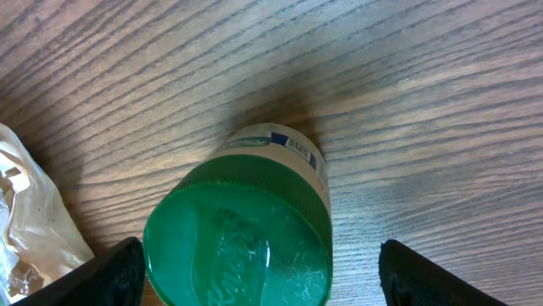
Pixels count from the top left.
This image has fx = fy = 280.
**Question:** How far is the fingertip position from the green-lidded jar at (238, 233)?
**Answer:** 1.6 cm

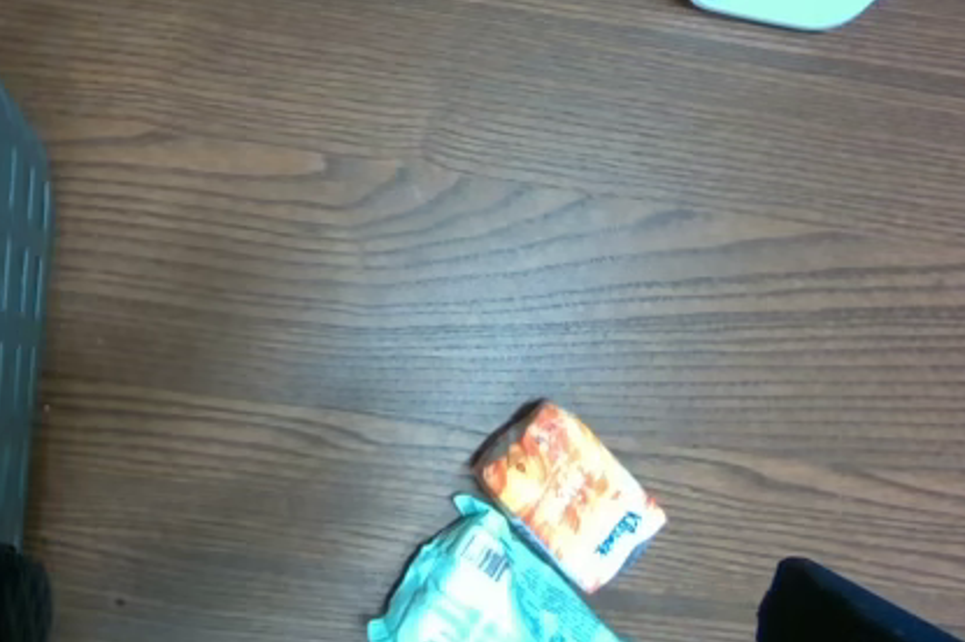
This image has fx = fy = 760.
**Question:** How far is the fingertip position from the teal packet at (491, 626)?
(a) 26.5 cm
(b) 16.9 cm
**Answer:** a

